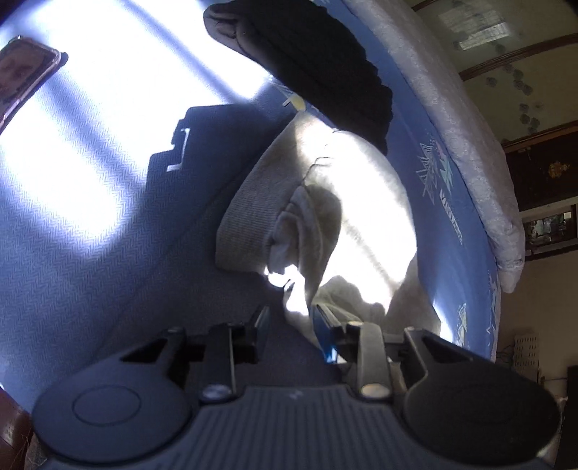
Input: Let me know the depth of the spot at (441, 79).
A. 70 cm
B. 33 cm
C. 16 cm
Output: A
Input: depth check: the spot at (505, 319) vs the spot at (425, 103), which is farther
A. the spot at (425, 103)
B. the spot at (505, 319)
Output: B
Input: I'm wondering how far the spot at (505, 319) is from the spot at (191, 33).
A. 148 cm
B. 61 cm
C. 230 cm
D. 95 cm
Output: C
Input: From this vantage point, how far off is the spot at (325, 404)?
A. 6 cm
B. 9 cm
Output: A
